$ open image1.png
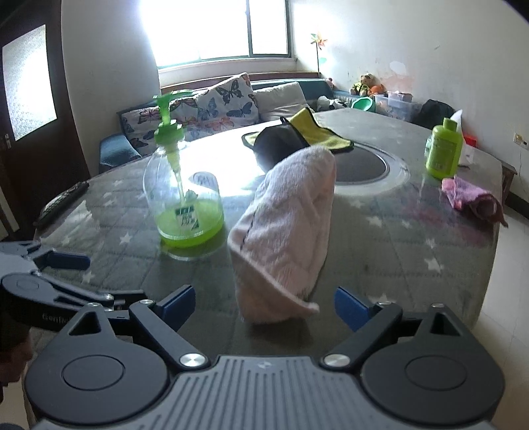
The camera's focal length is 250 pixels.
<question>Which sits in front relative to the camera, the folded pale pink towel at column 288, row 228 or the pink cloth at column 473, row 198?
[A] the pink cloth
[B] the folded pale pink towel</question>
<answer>B</answer>
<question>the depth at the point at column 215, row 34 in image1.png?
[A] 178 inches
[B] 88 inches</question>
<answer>B</answer>
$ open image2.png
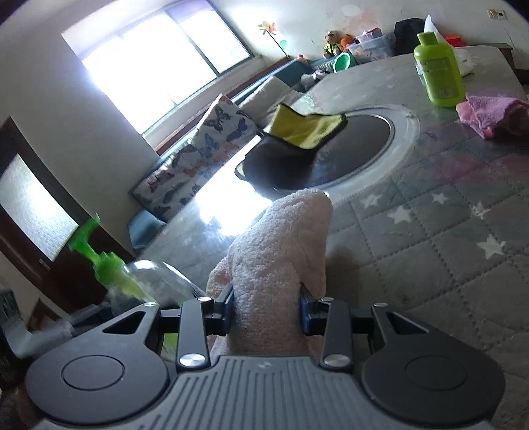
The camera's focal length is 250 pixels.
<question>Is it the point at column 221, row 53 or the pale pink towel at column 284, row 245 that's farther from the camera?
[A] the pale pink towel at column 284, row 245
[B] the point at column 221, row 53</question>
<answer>B</answer>
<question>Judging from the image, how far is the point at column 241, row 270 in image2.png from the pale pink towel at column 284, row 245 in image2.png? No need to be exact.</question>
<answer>1 inch.</answer>
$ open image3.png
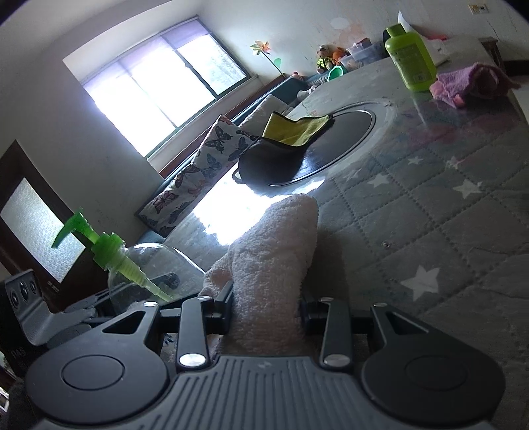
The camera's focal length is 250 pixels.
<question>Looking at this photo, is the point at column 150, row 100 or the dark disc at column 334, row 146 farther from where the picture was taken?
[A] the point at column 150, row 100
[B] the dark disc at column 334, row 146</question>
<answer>A</answer>
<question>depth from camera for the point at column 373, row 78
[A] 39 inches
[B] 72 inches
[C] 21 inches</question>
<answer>C</answer>
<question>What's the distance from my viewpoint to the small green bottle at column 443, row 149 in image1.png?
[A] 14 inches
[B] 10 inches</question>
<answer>A</answer>
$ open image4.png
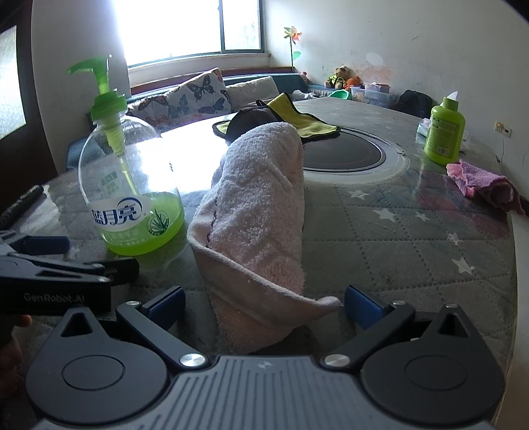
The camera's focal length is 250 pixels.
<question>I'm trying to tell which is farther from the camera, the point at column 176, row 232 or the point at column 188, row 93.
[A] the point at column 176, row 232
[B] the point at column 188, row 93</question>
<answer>B</answer>
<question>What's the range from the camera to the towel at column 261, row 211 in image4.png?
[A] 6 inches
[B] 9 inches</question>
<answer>A</answer>
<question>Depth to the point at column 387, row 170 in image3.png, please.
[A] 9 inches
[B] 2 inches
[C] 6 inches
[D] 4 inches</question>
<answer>A</answer>
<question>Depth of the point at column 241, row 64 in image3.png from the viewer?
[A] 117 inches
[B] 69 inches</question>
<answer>A</answer>
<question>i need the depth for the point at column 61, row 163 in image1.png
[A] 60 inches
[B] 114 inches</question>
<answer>A</answer>
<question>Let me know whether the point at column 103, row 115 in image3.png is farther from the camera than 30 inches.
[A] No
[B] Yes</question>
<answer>B</answer>
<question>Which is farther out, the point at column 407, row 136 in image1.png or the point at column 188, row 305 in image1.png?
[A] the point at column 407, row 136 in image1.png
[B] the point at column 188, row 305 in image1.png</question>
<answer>A</answer>
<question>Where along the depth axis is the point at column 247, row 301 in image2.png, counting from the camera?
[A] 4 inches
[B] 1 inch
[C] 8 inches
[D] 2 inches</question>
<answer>A</answer>
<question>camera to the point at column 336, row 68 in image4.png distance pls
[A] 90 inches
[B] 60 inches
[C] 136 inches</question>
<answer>A</answer>
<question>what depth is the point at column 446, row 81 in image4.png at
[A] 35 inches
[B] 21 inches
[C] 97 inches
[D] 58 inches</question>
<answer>D</answer>
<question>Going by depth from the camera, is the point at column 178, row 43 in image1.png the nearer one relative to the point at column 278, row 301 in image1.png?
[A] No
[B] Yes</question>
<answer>A</answer>
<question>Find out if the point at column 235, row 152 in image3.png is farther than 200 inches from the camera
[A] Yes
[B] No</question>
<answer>B</answer>
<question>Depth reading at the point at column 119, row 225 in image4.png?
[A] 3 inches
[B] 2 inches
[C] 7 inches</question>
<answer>C</answer>
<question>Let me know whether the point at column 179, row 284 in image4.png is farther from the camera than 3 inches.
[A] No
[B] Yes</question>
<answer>B</answer>
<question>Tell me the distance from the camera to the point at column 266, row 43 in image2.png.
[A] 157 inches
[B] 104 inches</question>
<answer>B</answer>
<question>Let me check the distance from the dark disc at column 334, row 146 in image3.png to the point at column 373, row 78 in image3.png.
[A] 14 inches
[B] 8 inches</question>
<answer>A</answer>
